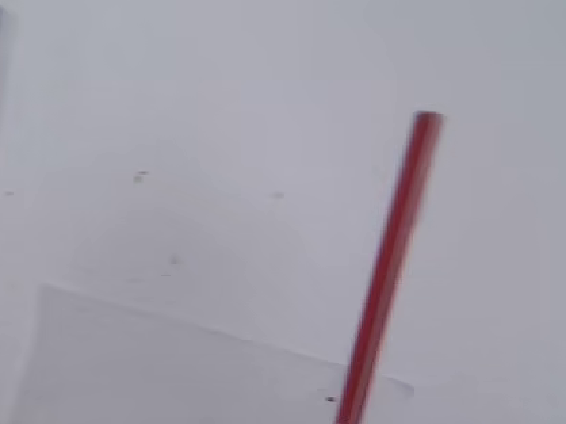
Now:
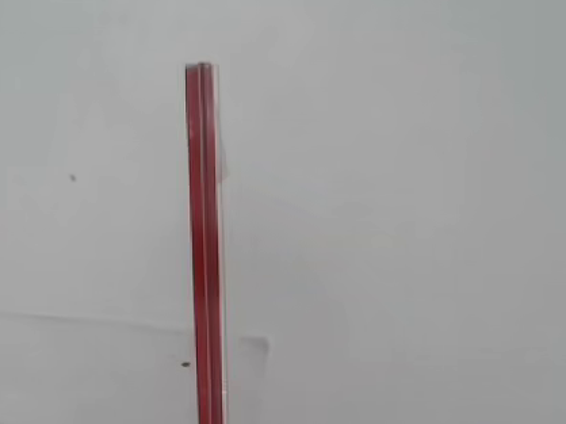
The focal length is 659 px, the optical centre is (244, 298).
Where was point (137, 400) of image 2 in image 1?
out of view
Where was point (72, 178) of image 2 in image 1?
[270, 192]
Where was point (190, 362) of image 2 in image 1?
[335, 397]
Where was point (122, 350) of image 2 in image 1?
[272, 374]
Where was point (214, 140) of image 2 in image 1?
[417, 185]
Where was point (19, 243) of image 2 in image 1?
[198, 247]
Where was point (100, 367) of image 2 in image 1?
[246, 388]
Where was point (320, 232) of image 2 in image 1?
[489, 294]
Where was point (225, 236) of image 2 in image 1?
[401, 280]
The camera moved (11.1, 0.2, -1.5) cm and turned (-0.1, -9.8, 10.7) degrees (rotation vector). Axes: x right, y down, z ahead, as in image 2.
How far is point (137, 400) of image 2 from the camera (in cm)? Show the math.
Match in image 1: out of view, so can't triangulate
Estimated depth ≈ 27.7 cm
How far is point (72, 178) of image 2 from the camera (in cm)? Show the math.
Match in image 1: (270, 192)
Lens distortion: small
With the camera's turn undone = (270, 192) rotated by (0.1, 9.8, -10.7) degrees = (363, 175)
Parallax in x = 363 − 72 = 291 px
Pixels from centre = 363 − 244 = 119 px
Depth = (focal length × move right − pixels from centre × move ahead) / parallax = (659 × 11.1 − 119 × (-1.5)) / 291 = (7314.9 − (-178.5)) / 291 = 7493.4 / 291 = 25.8 cm
